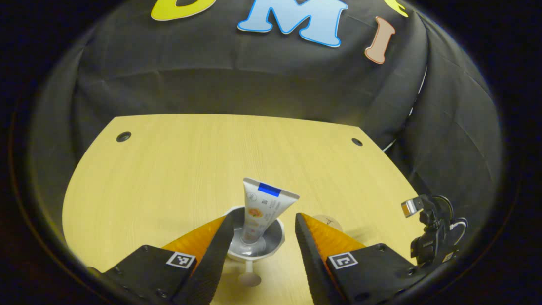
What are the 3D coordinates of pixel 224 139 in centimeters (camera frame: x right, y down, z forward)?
(-13.6, -4.2, 44.2)

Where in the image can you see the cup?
(255, 242)

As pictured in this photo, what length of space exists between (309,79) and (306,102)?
11.5 cm

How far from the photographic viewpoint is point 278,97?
590 mm

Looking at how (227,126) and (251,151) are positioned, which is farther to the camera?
(227,126)

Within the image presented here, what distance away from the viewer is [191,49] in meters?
0.378

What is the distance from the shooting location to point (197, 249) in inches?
3.01

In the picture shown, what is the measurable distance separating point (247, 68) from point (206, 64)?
151 mm

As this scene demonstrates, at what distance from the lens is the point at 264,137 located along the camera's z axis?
0.496 meters

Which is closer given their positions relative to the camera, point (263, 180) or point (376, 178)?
point (263, 180)

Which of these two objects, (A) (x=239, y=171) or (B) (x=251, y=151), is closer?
(A) (x=239, y=171)

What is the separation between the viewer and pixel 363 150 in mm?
594

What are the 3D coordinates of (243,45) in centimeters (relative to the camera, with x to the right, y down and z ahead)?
(-9.2, -42.2, 41.8)

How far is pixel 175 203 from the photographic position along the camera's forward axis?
0.247 metres

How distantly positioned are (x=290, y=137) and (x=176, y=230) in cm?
45.6

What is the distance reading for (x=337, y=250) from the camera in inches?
3.01

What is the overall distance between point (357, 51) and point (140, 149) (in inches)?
35.51

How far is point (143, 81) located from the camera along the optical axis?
0.389 meters
